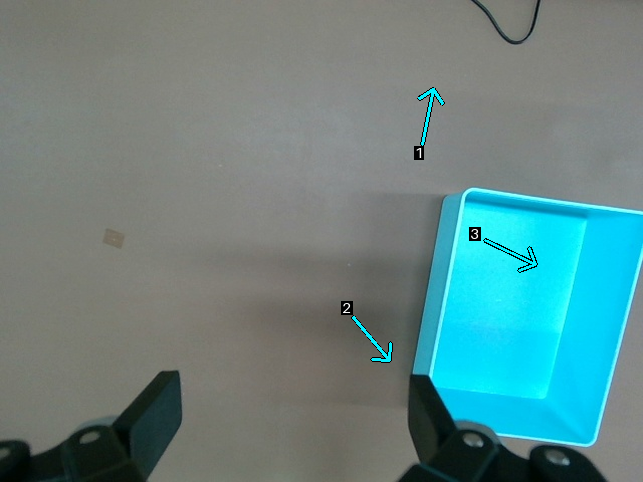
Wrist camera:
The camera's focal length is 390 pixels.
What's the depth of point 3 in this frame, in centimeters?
About 58.6 cm.
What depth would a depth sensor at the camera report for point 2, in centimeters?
About 60.3 cm.
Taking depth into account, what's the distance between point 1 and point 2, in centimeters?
About 40.7 cm.
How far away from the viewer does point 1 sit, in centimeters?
About 55.2 cm.
